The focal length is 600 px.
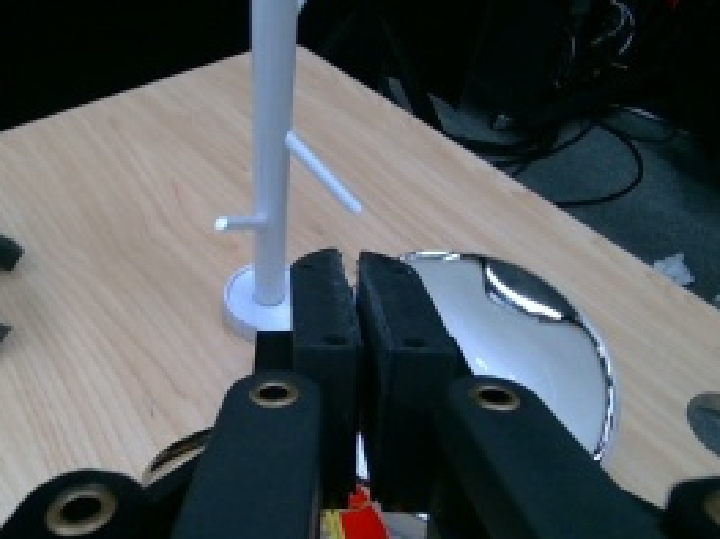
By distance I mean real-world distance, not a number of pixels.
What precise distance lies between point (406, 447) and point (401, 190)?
1.391 feet

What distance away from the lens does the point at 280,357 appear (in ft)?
0.295

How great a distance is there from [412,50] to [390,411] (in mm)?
1650

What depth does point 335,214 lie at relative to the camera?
467 millimetres

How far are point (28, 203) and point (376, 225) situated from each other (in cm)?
27.4

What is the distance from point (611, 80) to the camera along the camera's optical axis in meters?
1.773

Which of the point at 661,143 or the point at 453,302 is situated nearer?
the point at 453,302

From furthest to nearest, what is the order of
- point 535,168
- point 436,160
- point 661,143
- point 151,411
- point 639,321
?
1. point 661,143
2. point 535,168
3. point 436,160
4. point 639,321
5. point 151,411

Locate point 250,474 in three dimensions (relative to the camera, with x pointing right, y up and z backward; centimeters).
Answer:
(-1.1, -2.1, -5.9)

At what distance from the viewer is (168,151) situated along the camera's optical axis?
50.5cm

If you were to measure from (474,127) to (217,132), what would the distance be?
4.411ft

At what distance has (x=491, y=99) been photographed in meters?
1.691

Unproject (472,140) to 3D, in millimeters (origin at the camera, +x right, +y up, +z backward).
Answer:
(306, 357, -1700)

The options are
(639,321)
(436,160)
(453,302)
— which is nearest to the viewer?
(453,302)

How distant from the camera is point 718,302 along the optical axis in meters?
1.320

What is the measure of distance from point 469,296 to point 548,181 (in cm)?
143.7

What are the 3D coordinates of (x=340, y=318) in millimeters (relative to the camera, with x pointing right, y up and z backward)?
(-3, -7, -88)

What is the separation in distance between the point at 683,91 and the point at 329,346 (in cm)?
186.5

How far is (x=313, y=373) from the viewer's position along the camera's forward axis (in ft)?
0.263

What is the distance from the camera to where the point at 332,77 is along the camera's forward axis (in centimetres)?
61.5

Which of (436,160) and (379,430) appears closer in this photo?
(379,430)

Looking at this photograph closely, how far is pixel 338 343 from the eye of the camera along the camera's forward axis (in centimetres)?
8.3

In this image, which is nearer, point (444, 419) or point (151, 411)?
point (444, 419)
